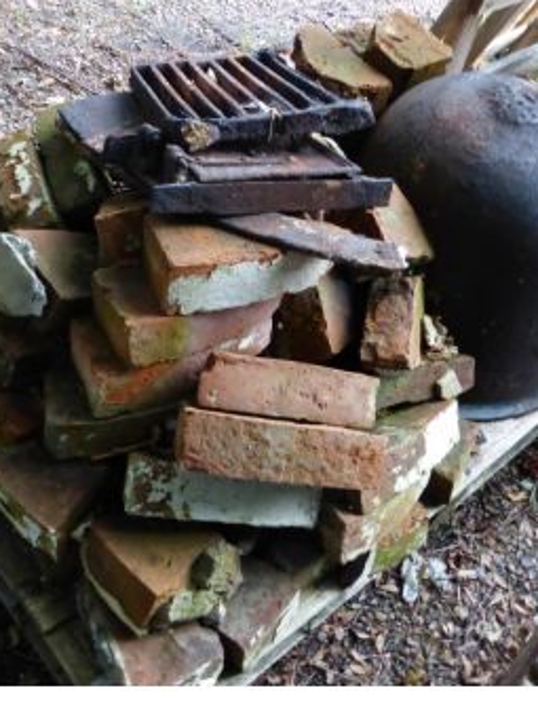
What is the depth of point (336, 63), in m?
2.688
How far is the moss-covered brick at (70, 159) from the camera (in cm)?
224.0
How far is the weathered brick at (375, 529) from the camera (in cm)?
215.8
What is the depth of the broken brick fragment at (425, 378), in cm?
227.7
